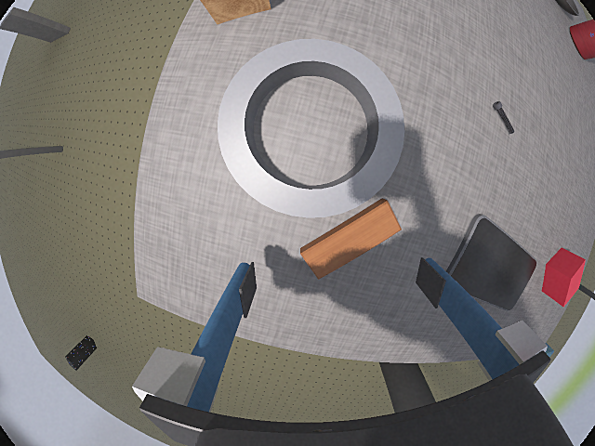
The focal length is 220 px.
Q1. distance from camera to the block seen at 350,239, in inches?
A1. 5.6

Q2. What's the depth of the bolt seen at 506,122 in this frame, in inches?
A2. 4.7

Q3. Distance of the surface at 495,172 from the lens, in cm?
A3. 13.7

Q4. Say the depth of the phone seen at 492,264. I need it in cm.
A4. 15.0

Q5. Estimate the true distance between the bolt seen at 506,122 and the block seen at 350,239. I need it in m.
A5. 0.177

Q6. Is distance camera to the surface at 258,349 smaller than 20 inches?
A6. No

